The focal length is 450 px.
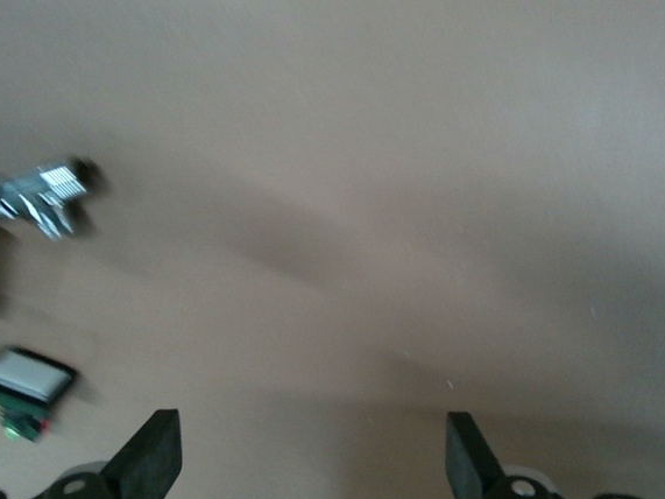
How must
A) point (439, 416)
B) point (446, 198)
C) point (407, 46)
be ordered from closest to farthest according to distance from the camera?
point (407, 46) → point (446, 198) → point (439, 416)

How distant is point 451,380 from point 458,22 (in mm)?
203

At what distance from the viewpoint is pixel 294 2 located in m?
0.22

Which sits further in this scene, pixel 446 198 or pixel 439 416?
pixel 439 416

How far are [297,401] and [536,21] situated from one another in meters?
0.26

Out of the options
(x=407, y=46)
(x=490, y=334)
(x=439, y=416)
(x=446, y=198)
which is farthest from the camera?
(x=439, y=416)

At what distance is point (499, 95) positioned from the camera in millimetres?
227

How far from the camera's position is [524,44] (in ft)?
0.72

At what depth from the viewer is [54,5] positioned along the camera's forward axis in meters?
0.23

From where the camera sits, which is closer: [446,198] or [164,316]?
[446,198]

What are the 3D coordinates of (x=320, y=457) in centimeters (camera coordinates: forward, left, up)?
(31.2, 0.8, -14.6)

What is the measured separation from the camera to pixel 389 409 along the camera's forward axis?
0.965 ft

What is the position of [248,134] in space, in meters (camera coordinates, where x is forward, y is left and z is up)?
(0.244, 0.045, 0.061)

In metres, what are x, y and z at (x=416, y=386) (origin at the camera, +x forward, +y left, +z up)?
(0.286, -0.054, -0.088)

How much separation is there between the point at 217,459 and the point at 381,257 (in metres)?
0.19

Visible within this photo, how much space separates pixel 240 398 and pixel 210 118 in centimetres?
17.9

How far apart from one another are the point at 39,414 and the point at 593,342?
1.130 ft

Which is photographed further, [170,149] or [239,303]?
[239,303]

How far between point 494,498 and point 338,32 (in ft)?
0.68

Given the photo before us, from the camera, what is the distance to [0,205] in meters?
0.24

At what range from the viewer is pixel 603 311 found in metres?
0.26

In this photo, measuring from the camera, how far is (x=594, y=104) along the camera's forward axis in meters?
0.23

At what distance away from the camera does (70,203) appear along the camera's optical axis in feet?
0.86
